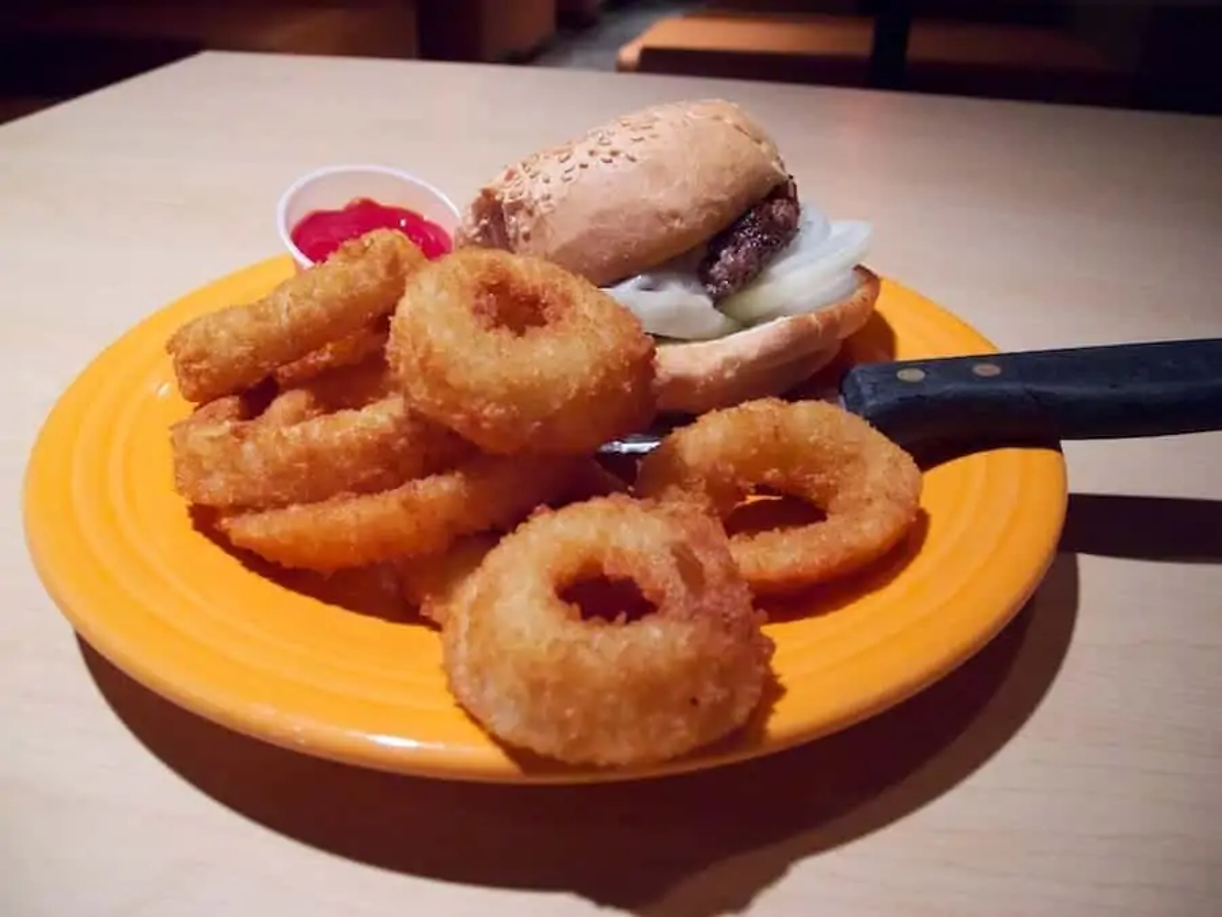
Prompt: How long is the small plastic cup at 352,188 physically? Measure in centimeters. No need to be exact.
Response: About 6 cm, I think.

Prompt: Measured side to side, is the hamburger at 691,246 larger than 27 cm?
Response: nope

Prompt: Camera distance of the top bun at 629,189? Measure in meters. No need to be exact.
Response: That's 0.54 m.

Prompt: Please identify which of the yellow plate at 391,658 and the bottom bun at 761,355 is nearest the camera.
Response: The yellow plate is closest.

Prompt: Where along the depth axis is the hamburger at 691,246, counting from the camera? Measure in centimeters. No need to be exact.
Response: The hamburger at 691,246 sits about 55 cm away.

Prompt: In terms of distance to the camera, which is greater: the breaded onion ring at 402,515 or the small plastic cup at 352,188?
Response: The small plastic cup sits farther back.

